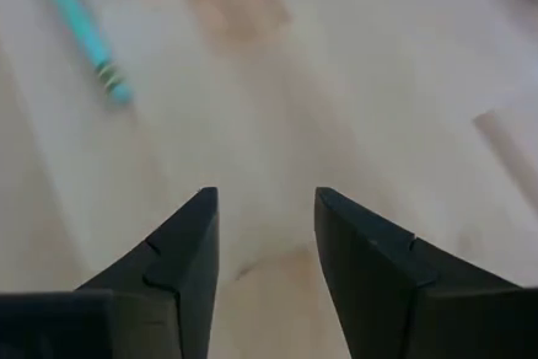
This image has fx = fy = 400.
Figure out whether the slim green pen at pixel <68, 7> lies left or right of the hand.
Left
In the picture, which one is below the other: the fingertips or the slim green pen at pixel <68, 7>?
The fingertips
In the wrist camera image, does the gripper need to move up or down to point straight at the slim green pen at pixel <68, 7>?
Up
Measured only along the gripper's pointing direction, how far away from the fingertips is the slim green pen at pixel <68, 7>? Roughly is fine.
Around 110 mm
